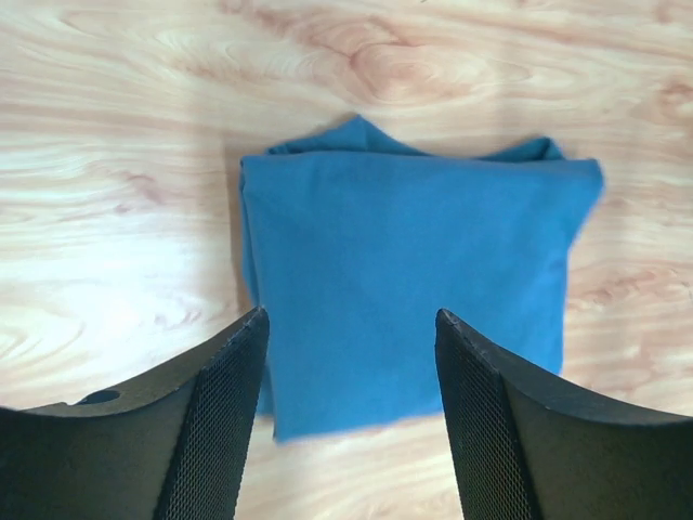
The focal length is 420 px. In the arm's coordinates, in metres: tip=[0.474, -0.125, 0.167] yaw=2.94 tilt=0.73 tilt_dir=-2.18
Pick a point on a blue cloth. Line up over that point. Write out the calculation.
Blue cloth: at (371, 233)
Spot straight below the gripper: (284, 255)
Offset right in the image ~ 0.060 m
Offset up in the image ~ 0.011 m
Image right, in the arm's axes = (cos(yaw), sin(yaw)) = (cos(2.94), sin(2.94)) = (-0.980, 0.200)
Image up, in the arm's axes = (-sin(yaw), cos(yaw)) = (-0.200, -0.980)
Move = offset right * image right + offset up * image up = 0.060 * (-0.980, 0.200) + 0.011 * (-0.200, -0.980) = (-0.061, 0.001) m
New position = tip + move = (0.474, -0.125) + (-0.061, 0.001) = (0.413, -0.124) m
Distance to move = sqrt((-0.061)**2 + 0.001**2) = 0.061 m
Lined up before the move (within 0.02 m)? 0.061 >= 0.02, so no
